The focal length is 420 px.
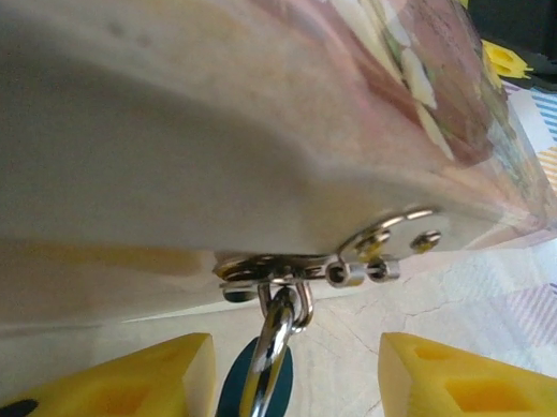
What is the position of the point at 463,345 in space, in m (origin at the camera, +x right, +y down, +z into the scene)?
(0.111, 0.083, 0.251)

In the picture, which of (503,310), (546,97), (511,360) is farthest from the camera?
(546,97)

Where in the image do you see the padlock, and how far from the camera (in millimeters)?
[259, 388], 85 millimeters

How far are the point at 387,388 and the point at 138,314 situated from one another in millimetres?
58

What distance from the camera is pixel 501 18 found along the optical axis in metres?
0.17

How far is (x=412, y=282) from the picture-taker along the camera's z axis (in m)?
0.23

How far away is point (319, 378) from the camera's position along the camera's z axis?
148 mm

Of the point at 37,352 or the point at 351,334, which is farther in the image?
the point at 351,334

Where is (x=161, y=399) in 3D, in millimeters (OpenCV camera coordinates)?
(-18, 29, 65)

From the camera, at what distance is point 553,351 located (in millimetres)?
411

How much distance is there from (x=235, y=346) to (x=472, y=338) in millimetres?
201

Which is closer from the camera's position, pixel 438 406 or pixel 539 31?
pixel 438 406

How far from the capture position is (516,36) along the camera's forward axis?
0.17 meters

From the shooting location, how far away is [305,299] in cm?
8.9

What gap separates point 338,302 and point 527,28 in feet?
0.45

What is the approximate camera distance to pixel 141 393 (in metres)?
0.07

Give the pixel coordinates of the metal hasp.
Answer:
(325, 264)

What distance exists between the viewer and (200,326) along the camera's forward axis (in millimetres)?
120

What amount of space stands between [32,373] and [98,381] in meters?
0.03
